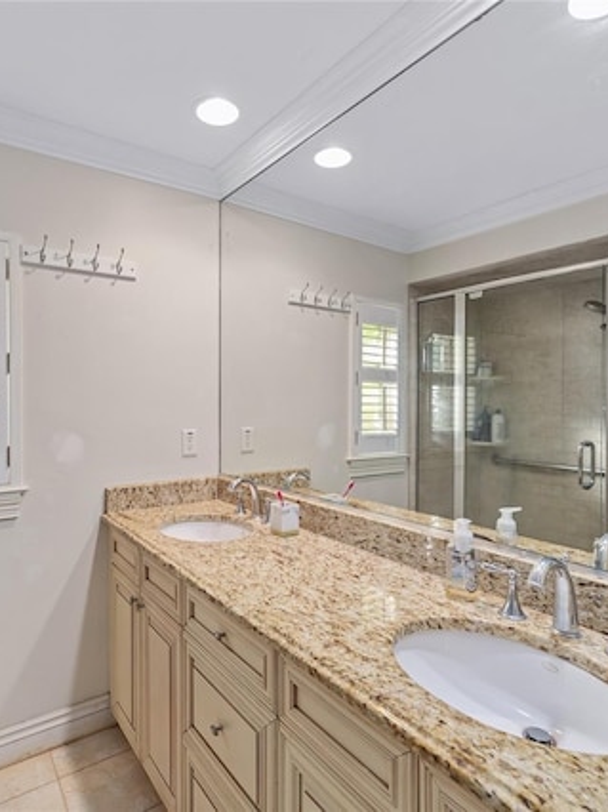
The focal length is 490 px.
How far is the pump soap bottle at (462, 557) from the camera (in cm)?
123.5
